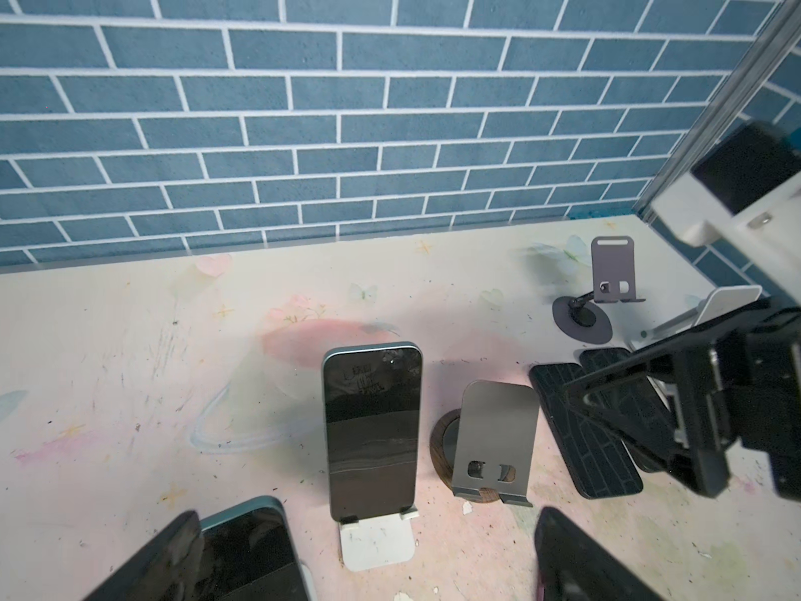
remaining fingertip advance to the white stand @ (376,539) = 12 cm
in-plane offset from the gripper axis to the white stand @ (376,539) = 1 cm right, then 21 cm down
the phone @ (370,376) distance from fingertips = 14 cm
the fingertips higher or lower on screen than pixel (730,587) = higher
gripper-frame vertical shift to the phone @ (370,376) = 5 cm down
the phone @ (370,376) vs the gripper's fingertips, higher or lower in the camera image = higher
